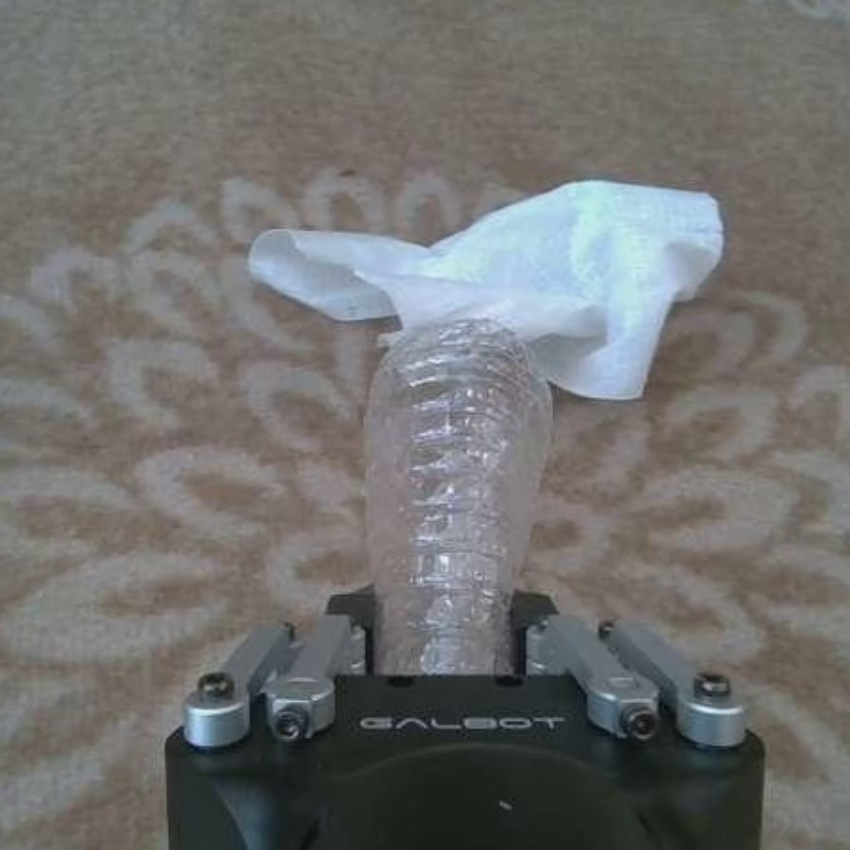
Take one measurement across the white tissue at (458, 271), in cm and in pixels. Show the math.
Real size ≈ 17.1 cm
Edge pixels: (253, 246), (683, 299)
Size in the image = √((683 - 253)² + (299 - 246)²) = 433 px
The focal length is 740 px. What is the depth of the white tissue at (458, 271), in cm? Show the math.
Depth = focal length · real size / size in the image = 740 · 17.1 / 433 = 29.2 cm
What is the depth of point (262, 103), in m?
0.409
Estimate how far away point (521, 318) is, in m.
0.280
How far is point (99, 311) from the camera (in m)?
0.304
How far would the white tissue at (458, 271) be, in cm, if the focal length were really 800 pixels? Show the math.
Depth = focal length · real size / size in the image = 800 · 17.1 / 433 = 31.6 cm
